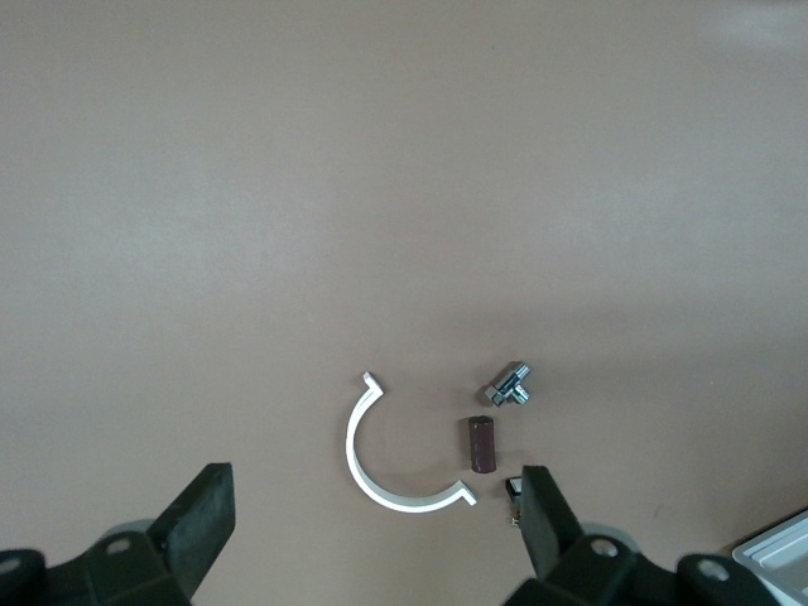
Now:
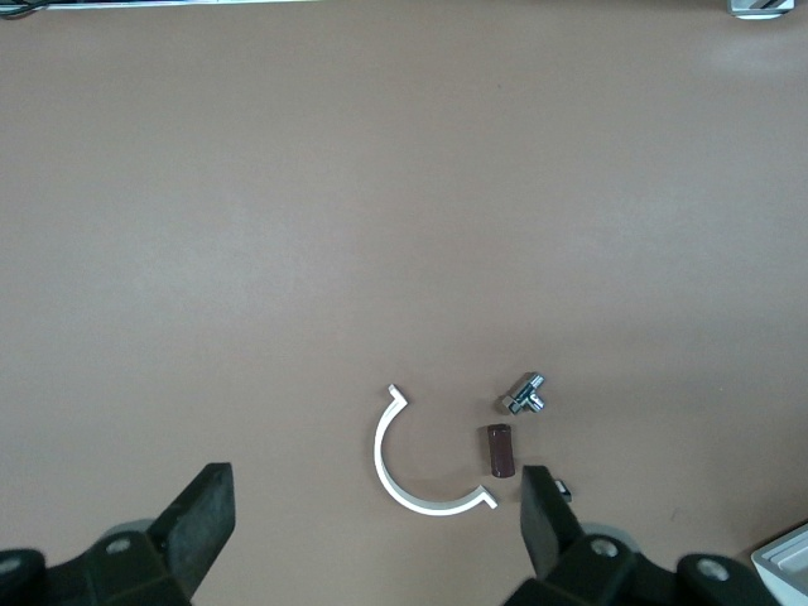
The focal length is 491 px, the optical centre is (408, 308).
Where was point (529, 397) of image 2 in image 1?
[514, 388]
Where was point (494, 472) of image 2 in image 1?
[474, 467]
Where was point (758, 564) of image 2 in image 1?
[741, 562]
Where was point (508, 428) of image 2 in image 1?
[490, 421]
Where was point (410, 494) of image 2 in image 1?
[384, 489]
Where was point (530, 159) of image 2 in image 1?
[524, 131]
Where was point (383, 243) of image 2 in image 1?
[360, 217]
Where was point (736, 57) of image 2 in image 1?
[747, 28]
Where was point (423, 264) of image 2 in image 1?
[404, 242]
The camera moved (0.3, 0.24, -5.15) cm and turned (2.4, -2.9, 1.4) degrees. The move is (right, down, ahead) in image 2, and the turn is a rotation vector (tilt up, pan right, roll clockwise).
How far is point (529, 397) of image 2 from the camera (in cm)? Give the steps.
In image 1: (514, 388)
Lens distortion: small
With the camera's turn undone = (514, 388) rotated by (-2.4, 2.9, -1.4) degrees = (543, 407)
Shift in x = 543 - 529 = 14 px
Pixels from centre = 543 - 408 = 135 px
Depth = (focal length · move right - pixels from centre · move ahead) / shift = (491 · 0.3 - 135 · (-5.15)) / 14 = (147.3 - (-695.25)) / 14 = 842.55 / 14 = 60.2 cm
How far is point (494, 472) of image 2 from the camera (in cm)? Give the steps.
In image 1: (474, 467)
Lens distortion: small
With the camera's turn undone = (474, 467) rotated by (-2.4, 2.9, -1.4) degrees = (505, 489)
Shift in y = 489 - 472 = 17 px
Pixels from centre = 489 - 308 = 181 px
Depth = (focal length · move down - pixels from centre · move ahead) / shift = (491 · 0.24 - 181 · (-5.15)) / 17 = (117.84 - (-932.15)) / 17 = 1049.99 / 17 = 61.8 cm
